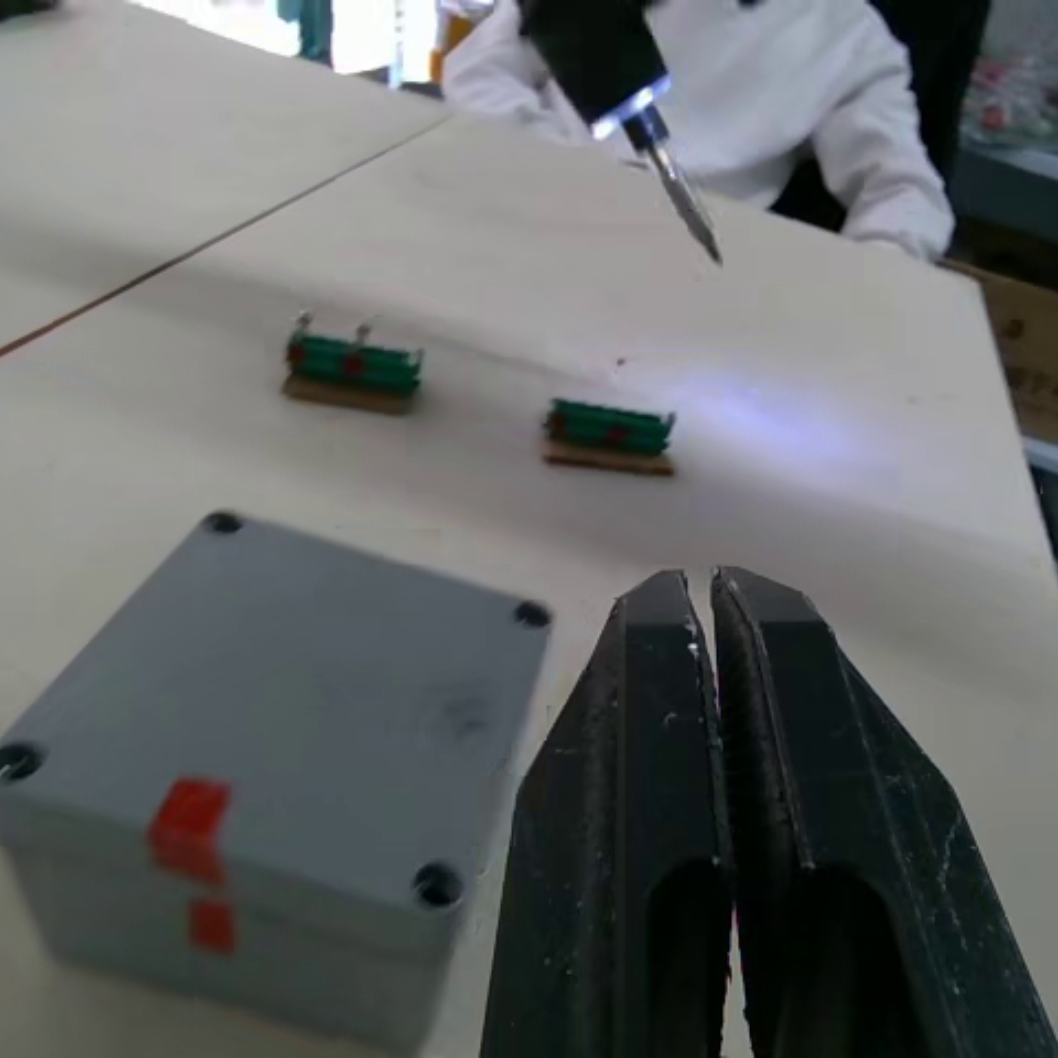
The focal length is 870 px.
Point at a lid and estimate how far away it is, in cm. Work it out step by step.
Location: (274, 682)
Endpoints: (69, 664), (500, 791)
Size in the image = sqrt((500 - 69)**2 + (791 - 664)**2) = 449 px
Real size ~ 7.6 cm
Distance = focal length * real size / size in the image = 870 * 7.6 / 449 = 14.7 cm
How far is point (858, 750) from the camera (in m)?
0.07
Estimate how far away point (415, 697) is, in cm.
15.8
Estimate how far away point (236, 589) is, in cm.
16.7
